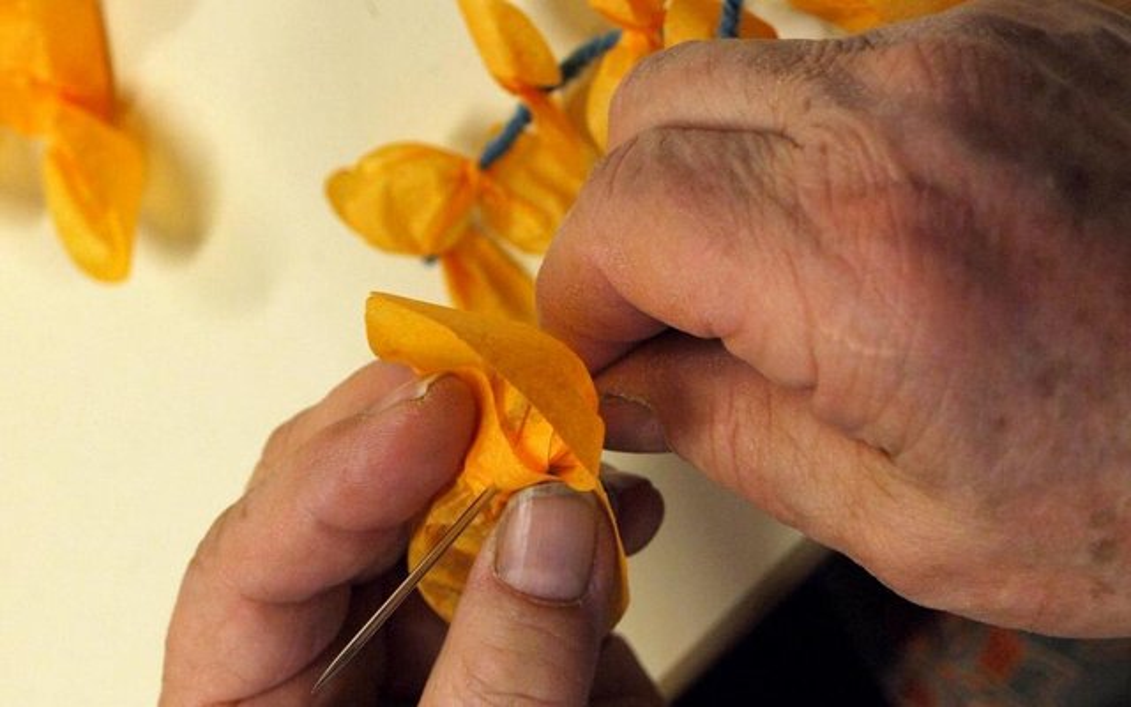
How far does the camera sit from point x=152, y=386?
1) 0.879m
2) 0.389m
3) 0.259m
4) 0.584m
Answer: 3
What's the distance from my viewpoint to the yellow crepe paper petal located at x=508, y=428?
1) 0.185m
2) 0.092m
3) 0.131m
Answer: 1
Tell me if the sewing needle is nearer to the camera than 0.24m.
1) No
2) Yes
Answer: 2
Which sits further from the lens, point x=453, y=126 or point x=324, y=492?
1) point x=453, y=126
2) point x=324, y=492
Answer: 1
